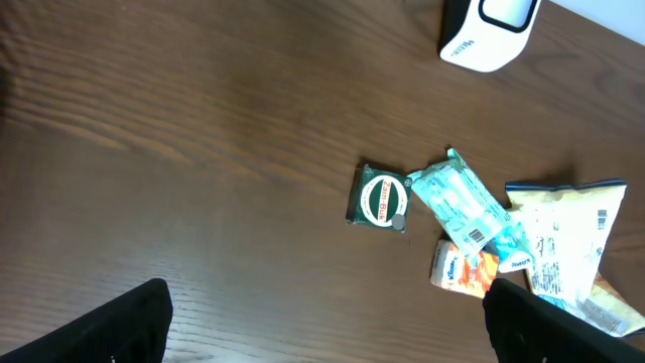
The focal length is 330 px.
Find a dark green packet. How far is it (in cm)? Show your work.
Location: (379, 198)
Endpoints: (350, 193), (408, 202)
Size in pixels = √((408 − 350)² + (202 − 193)²) = 59 px
True size ≈ 6.5 cm
Distance = focal length × true size / size in pixels = 330 × 6.5 / 59 = 36.4 cm
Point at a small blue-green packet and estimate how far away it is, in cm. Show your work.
Location: (474, 218)
Endpoints: (432, 166), (490, 239)
Size in pixels = √((490 − 432)² + (239 − 166)²) = 93 px
True size ≈ 10.6 cm
Distance = focal length × true size / size in pixels = 330 × 10.6 / 93 = 37.6 cm
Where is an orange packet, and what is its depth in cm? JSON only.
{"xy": [465, 278], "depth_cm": 38.1}
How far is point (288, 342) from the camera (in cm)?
34.6
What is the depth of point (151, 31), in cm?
32.1
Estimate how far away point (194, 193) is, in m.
0.326
